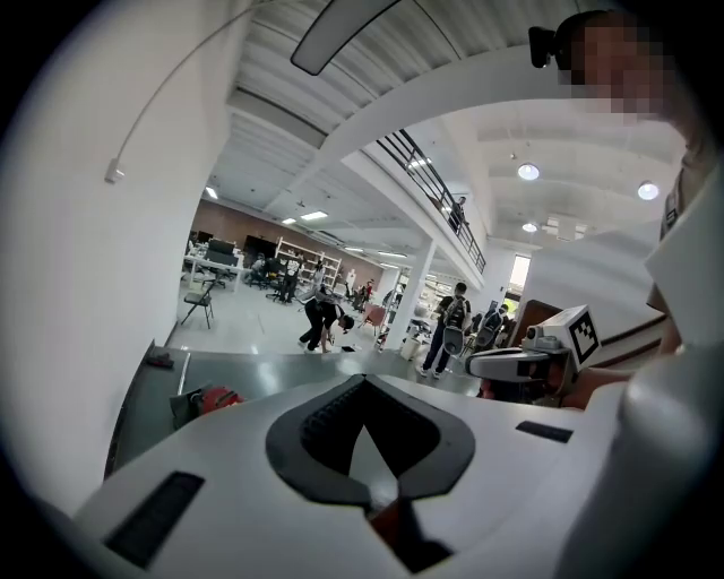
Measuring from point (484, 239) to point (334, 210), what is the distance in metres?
6.44

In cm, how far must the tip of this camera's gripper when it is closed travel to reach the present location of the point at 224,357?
203.1

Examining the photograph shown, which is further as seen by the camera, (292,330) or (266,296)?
(266,296)

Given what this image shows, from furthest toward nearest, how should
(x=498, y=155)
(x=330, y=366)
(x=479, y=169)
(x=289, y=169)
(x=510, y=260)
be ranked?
(x=510, y=260), (x=479, y=169), (x=498, y=155), (x=289, y=169), (x=330, y=366)

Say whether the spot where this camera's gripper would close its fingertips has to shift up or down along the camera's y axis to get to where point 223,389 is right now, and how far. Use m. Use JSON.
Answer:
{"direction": "down", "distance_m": 0.467}

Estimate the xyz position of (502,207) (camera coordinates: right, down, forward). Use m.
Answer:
(5.625, -3.377, 5.259)

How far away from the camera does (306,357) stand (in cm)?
208.1

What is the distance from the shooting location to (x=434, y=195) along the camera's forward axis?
307.1 centimetres

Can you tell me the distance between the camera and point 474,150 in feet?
11.48

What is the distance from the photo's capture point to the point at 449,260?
4073mm

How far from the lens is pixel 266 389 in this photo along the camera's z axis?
1.30 meters

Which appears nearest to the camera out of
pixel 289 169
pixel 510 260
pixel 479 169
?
pixel 289 169

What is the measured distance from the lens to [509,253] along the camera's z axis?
5899mm

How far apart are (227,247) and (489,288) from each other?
9.35 metres

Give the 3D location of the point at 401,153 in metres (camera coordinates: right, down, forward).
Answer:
(0.636, -2.244, 2.278)

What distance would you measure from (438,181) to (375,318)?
383.3cm

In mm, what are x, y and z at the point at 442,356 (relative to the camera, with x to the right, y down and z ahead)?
(1381, 1104, 2648)

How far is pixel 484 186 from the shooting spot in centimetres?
455.0

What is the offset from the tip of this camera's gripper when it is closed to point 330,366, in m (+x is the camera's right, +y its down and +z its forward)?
(-0.401, 0.909, 1.960)

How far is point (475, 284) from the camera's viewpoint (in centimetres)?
592.8

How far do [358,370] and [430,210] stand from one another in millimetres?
2837

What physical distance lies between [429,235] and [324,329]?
2.58 meters

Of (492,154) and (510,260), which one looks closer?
(492,154)

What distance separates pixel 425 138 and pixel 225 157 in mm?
4404

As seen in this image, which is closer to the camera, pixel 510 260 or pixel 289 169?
pixel 289 169

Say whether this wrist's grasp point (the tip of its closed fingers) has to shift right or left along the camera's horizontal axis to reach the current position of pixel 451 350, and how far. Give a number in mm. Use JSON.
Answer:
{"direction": "right", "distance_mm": 1368}

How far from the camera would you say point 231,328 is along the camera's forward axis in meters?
2.51
